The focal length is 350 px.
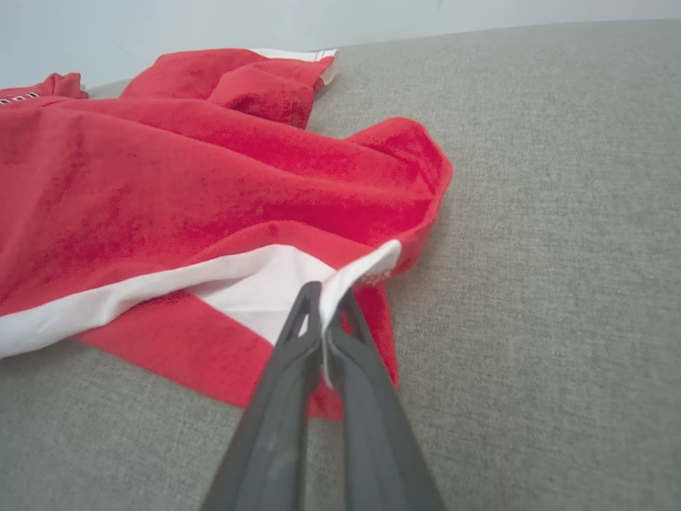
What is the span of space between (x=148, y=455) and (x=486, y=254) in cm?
14.4

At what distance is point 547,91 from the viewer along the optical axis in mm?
197

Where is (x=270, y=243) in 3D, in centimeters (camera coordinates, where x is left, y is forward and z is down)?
(2.8, 14.2, -0.5)

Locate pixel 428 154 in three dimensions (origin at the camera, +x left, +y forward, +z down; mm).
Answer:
(-41, 160, -46)

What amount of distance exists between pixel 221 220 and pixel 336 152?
6.1 cm

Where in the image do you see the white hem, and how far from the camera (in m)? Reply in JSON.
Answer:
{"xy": [265, 280], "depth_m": 0.138}

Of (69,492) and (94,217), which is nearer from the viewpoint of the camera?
(69,492)

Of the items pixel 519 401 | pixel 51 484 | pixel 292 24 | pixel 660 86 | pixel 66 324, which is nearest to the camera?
pixel 519 401

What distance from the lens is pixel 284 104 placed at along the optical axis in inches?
7.37

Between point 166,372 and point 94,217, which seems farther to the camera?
point 94,217

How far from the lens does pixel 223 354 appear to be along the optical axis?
12.7 cm

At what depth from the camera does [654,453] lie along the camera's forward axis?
0.082 m

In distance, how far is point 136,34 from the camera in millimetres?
631

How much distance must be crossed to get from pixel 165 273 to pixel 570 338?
15.0cm

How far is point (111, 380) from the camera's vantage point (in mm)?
138

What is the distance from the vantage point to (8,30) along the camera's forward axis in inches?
27.85

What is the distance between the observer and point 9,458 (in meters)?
0.129

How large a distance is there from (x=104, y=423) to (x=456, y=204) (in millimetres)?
170
